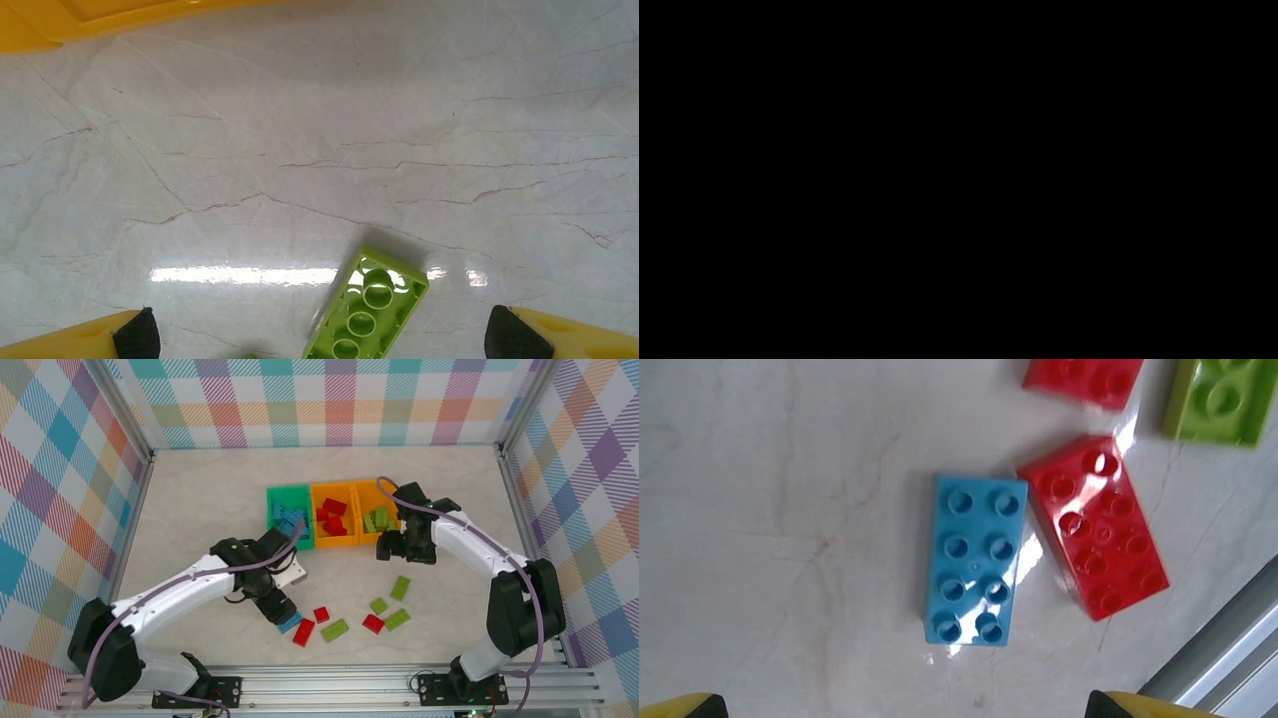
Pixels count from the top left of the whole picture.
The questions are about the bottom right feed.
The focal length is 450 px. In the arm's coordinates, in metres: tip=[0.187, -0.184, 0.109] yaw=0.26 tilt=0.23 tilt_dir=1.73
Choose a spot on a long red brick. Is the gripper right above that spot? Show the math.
Long red brick: pixel (1094, 527)
Spot straight below the gripper: (898, 579)
Offset right in the picture ≈ 0.070 m
Offset up in the picture ≈ 0.025 m
Picture right, in the arm's axes = (cos(yaw), sin(yaw)) = (cos(0.26), sin(0.26)) = (0.966, 0.257)
Picture up, in the arm's axes = (-sin(yaw), cos(yaw)) = (-0.257, 0.966)
Move = offset right × picture right + offset up × picture up = 0.070 × (0.966, 0.257) + 0.025 × (-0.257, 0.966) = (0.061, 0.042) m
New position = tip + move = (0.187, -0.184) + (0.061, 0.042) = (0.248, -0.142) m
Length of the move = √(0.061² + 0.042²) = 0.074 m
Lined up (within 0.02 m)? 0.074 ≥ 0.02, so no
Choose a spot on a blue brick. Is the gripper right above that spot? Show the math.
Blue brick: pixel (974, 561)
Spot straight below the gripper: (898, 579)
Offset right in the picture ≈ 0.027 m
Offset up in the picture ≈ 0.012 m
Picture right, in the arm's axes = (cos(yaw), sin(yaw)) = (cos(0.26), sin(0.26)) = (0.966, 0.257)
Picture up, in the arm's axes = (-sin(yaw), cos(yaw)) = (-0.257, 0.966)
Move = offset right × picture right + offset up × picture up = 0.027 × (0.966, 0.257) + 0.012 × (-0.257, 0.966) = (0.023, 0.019) m
New position = tip + move = (0.187, -0.184) + (0.023, 0.019) = (0.210, -0.165) m
Length of the move = √(0.023² + 0.019²) = 0.030 m
Lined up (within 0.02 m)? 0.030 ≥ 0.02, so no
